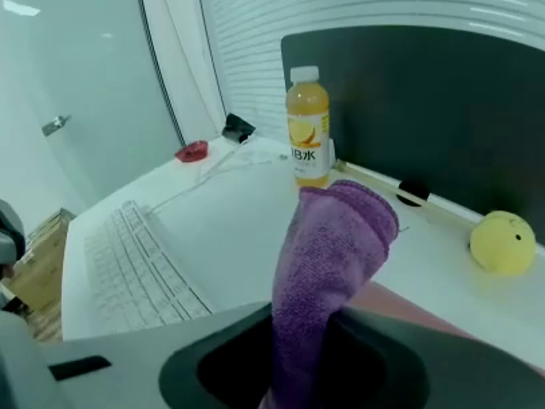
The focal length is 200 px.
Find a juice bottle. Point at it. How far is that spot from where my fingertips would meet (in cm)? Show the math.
Where the fingertips would meet: at (287, 301), depth ≈ 10.7 cm
Juice bottle: at (305, 97), depth ≈ 26.5 cm
Ahead = object depth - fingertip depth = 26.5 - 10.7 = 15.8 cm
Right of the fingertips ≈ 1.5 cm
Down from the fingertips ≈ -20.6 cm
Straight-line distance = √(ahead² + right² + down²) = √(15.8² + 1.5² + (-20.6)²) = 26.0 cm
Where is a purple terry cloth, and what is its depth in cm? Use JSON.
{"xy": [342, 232], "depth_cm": 9.4}
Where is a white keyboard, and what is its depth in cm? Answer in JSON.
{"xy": [139, 286], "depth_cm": 20.0}
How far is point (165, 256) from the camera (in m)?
0.23
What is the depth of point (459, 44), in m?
0.16
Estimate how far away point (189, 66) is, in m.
1.19
